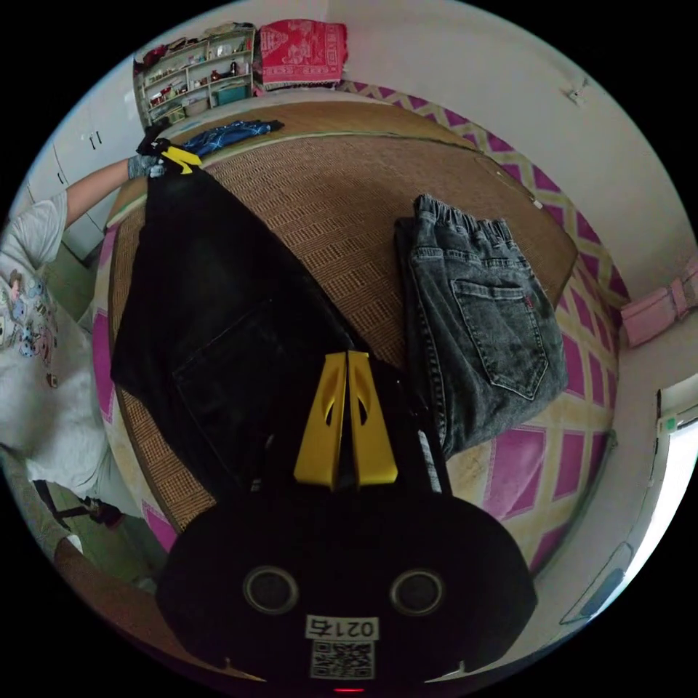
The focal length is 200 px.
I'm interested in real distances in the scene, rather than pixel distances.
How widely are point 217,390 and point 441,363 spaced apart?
0.33 metres

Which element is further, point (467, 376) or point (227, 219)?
point (227, 219)

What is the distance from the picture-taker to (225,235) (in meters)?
0.34

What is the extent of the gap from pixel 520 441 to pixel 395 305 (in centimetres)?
39.6

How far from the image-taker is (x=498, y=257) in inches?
11.96

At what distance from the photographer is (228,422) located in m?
0.26

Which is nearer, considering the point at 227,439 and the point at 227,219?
the point at 227,439

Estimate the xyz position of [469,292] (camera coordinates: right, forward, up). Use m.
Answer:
(0.188, 0.287, 0.100)

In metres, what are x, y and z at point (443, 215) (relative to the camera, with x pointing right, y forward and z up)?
(0.166, 0.299, 0.253)

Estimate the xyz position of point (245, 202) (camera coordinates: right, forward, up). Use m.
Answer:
(-0.260, 0.381, 0.375)

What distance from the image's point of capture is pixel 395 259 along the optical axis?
1.259ft

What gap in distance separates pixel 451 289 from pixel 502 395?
0.573 ft

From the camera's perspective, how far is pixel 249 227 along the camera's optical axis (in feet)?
1.15

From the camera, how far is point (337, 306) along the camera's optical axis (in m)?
0.34

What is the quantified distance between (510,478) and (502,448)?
7.6cm

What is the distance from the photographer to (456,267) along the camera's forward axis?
0.943 feet

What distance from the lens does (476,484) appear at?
0.29 m

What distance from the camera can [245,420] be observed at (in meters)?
0.27

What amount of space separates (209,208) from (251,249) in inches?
8.72

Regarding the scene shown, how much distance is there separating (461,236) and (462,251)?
3.7 cm
